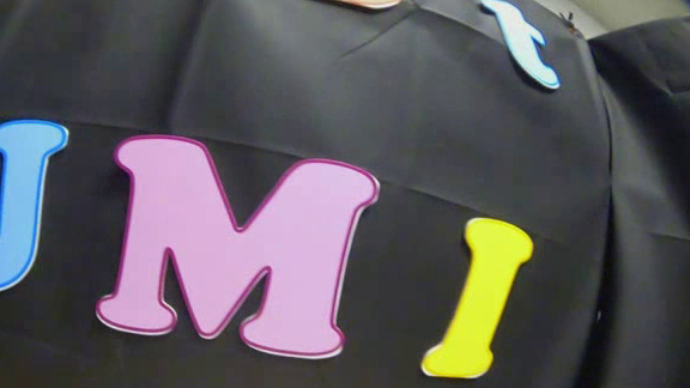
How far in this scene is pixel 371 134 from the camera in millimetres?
611

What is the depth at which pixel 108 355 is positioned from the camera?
1.489ft

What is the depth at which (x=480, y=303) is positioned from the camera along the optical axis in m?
0.65

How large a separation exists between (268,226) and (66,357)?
0.41m

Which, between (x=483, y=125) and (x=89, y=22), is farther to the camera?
(x=483, y=125)

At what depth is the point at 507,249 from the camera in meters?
0.67

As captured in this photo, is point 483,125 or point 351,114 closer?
point 351,114

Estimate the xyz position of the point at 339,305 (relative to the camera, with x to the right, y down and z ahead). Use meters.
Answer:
(-0.004, 0.190, 0.561)

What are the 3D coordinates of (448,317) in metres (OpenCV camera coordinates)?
(0.190, 0.227, 0.622)

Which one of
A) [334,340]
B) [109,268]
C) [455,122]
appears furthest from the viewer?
[455,122]

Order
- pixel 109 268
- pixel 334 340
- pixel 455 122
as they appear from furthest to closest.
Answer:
pixel 455 122 → pixel 334 340 → pixel 109 268

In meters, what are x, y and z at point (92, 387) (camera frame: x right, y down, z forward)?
(-0.395, 0.345, 0.441)

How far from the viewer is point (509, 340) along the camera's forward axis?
0.67 metres

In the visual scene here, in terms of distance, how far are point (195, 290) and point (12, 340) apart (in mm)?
350

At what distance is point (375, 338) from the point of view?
1.889ft

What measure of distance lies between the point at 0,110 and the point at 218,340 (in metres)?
0.57

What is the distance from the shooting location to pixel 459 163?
65.8 cm

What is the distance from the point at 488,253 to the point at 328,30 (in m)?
0.51

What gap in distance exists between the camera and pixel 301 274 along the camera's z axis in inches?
21.27

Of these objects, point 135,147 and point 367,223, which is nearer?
point 135,147

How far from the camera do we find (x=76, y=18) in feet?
1.64

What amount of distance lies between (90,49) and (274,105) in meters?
0.33

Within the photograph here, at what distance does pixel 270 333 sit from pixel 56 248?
36.0 centimetres
